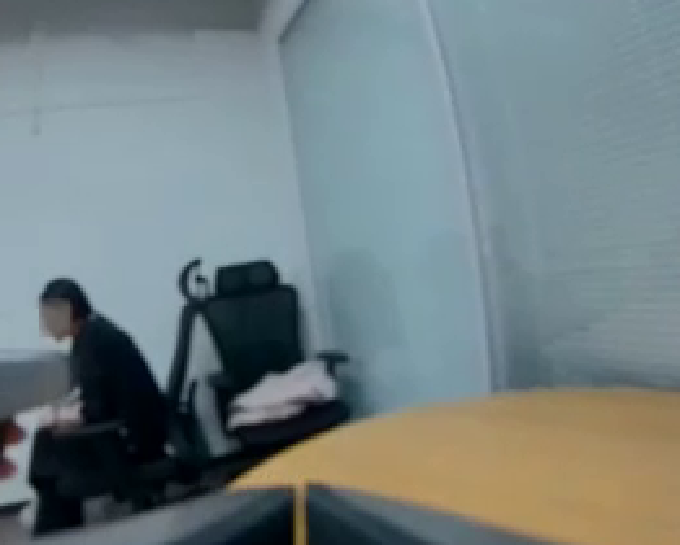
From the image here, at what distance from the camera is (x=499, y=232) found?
3.386 ft

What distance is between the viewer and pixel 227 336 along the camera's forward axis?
72.80 inches

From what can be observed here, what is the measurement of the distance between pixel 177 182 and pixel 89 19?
3.920 ft

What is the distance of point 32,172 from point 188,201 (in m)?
0.850

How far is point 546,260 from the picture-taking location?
3.002 feet

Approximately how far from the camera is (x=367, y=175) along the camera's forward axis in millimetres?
1546

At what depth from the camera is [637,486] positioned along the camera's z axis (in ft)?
1.301

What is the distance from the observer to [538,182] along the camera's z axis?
0.905 metres

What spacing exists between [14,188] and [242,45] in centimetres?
156.6

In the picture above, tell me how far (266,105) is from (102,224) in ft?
3.834

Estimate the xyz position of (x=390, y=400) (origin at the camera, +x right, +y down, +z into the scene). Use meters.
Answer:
(0.223, 0.547, 1.620)

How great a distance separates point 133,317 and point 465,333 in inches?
61.62

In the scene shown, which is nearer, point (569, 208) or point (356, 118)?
point (569, 208)

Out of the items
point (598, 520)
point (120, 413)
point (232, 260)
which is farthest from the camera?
point (232, 260)

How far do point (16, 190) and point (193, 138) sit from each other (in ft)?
3.237

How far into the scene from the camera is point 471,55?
100.3cm

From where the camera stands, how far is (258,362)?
1887mm

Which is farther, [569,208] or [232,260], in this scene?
[232,260]

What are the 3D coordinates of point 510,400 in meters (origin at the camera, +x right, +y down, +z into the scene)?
(0.364, 0.267, 0.778)

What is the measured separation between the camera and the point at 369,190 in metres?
1.551

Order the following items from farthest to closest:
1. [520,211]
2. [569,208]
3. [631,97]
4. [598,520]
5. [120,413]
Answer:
[120,413], [520,211], [569,208], [631,97], [598,520]

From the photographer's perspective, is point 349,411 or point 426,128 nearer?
point 426,128

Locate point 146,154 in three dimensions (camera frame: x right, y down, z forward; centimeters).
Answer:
(-102.5, -65.1, 191.1)
